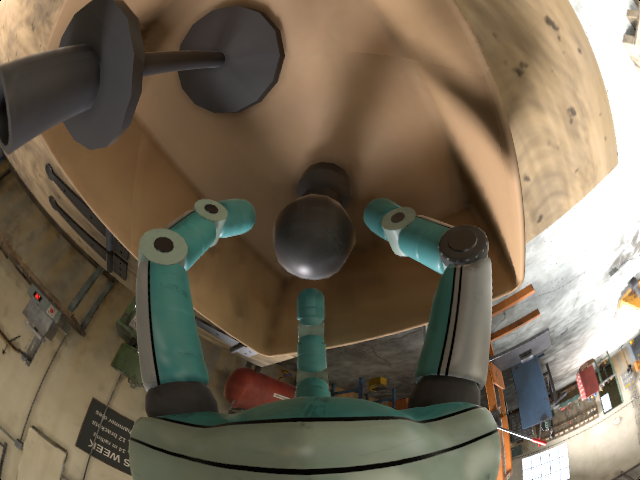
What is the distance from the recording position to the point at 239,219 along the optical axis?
110 mm

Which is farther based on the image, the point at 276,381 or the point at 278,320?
the point at 276,381

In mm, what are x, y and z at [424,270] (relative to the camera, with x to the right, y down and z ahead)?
(79, 23, 169)

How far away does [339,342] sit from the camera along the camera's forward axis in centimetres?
16.8

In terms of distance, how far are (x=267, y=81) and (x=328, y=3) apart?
2.80 inches

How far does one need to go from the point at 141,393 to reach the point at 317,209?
2.62 m

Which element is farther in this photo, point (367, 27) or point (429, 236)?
point (367, 27)

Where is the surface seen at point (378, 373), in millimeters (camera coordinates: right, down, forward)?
(730, 1667, 2627)

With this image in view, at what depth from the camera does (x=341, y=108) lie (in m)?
0.15

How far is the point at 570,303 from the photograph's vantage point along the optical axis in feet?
4.96

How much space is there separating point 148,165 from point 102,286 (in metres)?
2.69

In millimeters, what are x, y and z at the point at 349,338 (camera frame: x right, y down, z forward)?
(22, 72, 166)

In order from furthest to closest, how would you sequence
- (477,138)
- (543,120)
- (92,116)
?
(543,120) > (477,138) > (92,116)

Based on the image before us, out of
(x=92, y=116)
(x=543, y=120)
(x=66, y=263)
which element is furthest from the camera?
(x=66, y=263)

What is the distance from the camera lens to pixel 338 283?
0.716 feet

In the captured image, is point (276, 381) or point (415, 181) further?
point (276, 381)

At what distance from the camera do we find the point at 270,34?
0.12m

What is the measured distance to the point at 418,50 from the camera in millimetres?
96

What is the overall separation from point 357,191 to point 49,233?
3230mm

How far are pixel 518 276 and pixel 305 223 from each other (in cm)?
12.9

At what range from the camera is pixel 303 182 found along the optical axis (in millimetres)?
175

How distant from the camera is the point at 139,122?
16.3 cm

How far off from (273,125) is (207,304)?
5.90 inches
